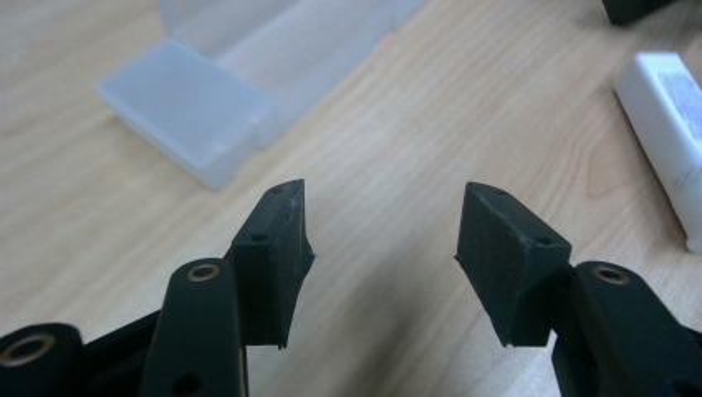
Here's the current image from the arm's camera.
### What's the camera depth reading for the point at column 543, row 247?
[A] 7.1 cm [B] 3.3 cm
[A] 7.1 cm

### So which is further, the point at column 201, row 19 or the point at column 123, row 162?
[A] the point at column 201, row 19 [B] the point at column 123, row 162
[A] the point at column 201, row 19

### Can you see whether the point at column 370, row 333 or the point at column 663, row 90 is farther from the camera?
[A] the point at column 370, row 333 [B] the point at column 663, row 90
[B] the point at column 663, row 90

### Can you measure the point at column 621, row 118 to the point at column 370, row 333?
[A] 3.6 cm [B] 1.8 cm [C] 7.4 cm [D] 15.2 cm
[D] 15.2 cm

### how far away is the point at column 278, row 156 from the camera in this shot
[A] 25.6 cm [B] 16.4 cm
[B] 16.4 cm

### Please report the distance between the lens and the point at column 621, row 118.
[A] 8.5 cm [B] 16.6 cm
[B] 16.6 cm

